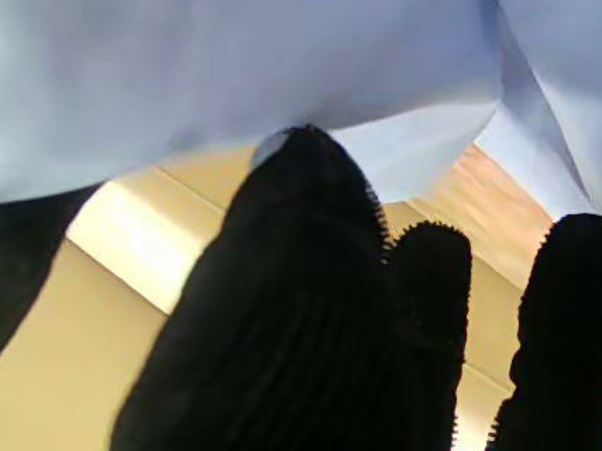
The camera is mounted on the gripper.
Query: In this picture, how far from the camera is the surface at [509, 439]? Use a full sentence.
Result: The surface at [509, 439] sits 118 millimetres from the camera.
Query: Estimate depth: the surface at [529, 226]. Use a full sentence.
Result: From where the picture was taken, the surface at [529, 226] is about 333 millimetres away.
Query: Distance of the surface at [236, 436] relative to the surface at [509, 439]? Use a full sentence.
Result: The distance from the surface at [509, 439] to the surface at [236, 436] is 67 millimetres.
